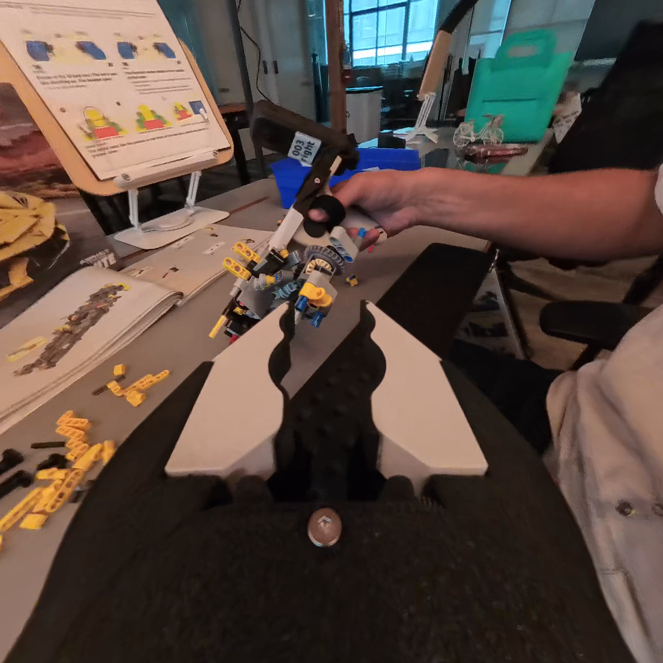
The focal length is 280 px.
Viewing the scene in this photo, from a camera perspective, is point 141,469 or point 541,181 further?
point 541,181

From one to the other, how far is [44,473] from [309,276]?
281mm

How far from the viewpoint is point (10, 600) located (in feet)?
0.61

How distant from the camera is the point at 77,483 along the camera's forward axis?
238 millimetres

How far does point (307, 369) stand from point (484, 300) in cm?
53.4

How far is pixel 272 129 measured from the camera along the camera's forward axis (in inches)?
12.15

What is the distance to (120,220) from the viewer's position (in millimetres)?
2038

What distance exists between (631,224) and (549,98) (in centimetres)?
110.5

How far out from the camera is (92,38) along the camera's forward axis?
46.5 cm

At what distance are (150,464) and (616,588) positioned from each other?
0.28 meters

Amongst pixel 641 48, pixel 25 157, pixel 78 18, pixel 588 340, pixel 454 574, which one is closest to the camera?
pixel 454 574

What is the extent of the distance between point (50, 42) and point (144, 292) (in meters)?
0.41

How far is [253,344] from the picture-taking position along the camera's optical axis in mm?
101

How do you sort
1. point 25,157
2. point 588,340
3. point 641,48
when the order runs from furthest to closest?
point 641,48, point 25,157, point 588,340

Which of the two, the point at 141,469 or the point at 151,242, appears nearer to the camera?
the point at 141,469

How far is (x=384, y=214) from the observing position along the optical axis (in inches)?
13.62

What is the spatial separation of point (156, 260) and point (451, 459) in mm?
612

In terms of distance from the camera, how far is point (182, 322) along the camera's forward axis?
1.295ft

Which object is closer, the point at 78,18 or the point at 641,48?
the point at 78,18

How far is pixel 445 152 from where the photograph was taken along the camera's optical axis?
110.4cm

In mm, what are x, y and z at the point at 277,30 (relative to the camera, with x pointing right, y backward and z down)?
(-815, -4229, -4535)

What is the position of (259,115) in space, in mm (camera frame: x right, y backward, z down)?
(-76, -296, -227)

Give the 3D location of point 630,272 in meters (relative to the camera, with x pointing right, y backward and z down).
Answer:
(1.731, -1.644, -0.349)
